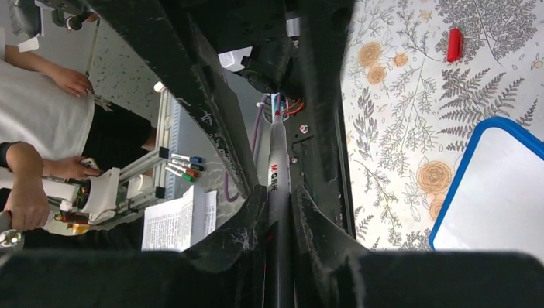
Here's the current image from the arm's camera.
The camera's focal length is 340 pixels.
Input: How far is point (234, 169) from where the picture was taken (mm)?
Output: 152 mm.
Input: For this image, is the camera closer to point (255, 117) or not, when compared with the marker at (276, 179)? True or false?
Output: False.
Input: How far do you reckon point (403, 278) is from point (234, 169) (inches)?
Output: 4.9 in.
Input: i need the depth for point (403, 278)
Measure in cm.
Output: 3.2 cm.
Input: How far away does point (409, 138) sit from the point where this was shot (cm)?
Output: 42.5 cm.
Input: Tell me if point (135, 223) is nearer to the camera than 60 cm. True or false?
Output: False.
